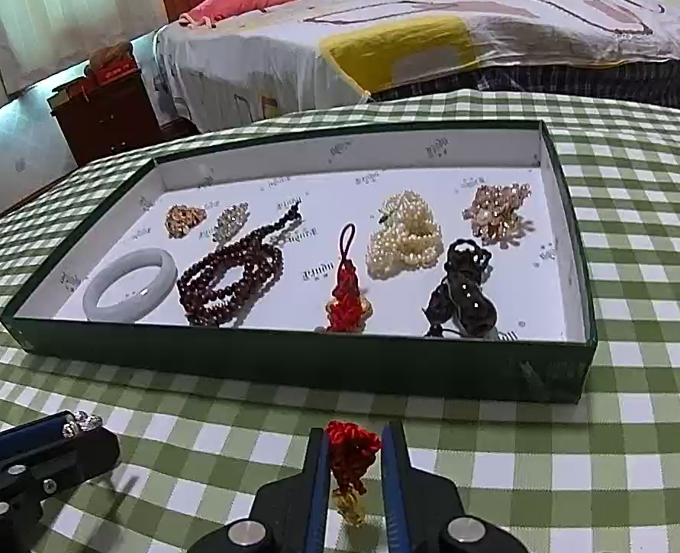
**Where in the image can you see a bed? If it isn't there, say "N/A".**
444,33

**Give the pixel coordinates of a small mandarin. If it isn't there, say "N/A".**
N/A

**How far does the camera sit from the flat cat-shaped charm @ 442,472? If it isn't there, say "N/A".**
N/A

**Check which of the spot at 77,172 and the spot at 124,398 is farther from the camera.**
the spot at 77,172

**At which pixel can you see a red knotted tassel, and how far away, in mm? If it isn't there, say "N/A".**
346,292, 216 millimetres

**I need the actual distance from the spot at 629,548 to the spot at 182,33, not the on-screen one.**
approximately 2050 millimetres

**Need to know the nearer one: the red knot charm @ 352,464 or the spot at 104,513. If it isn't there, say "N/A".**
the red knot charm @ 352,464

